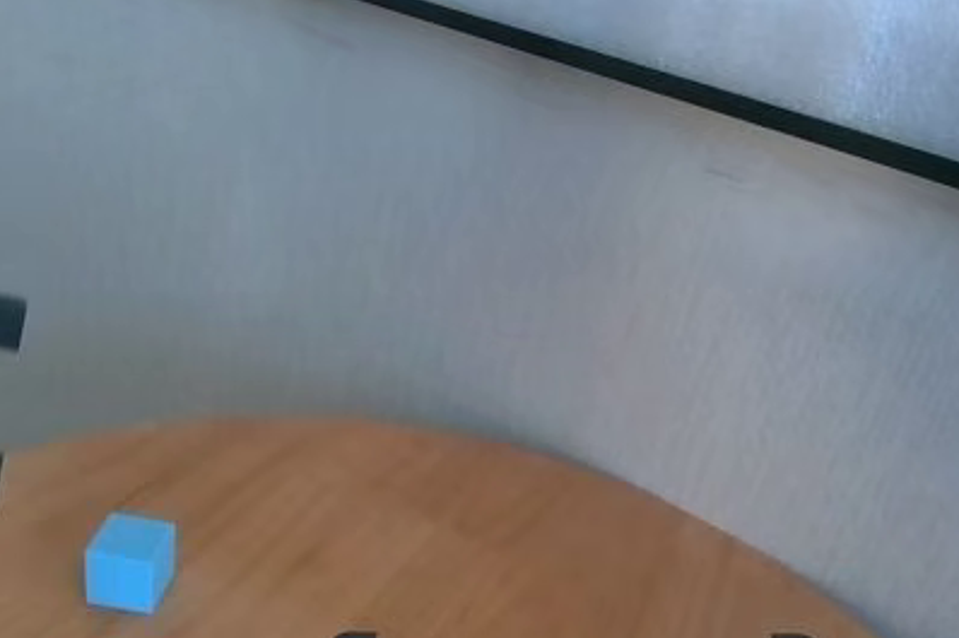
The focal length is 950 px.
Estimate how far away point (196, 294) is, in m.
0.83
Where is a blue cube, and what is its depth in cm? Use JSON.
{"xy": [128, 571], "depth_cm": 42.0}
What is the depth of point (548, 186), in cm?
58.8
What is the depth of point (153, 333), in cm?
88.6
